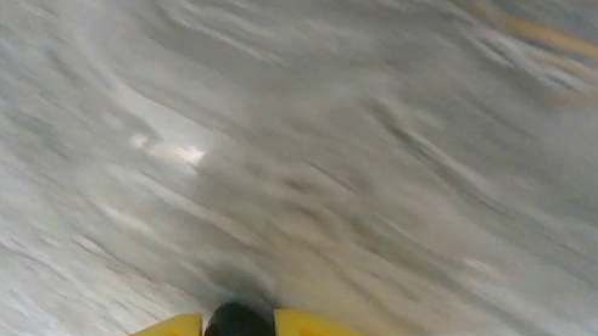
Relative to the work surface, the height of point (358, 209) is 0 cm.
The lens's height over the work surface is 7 cm.
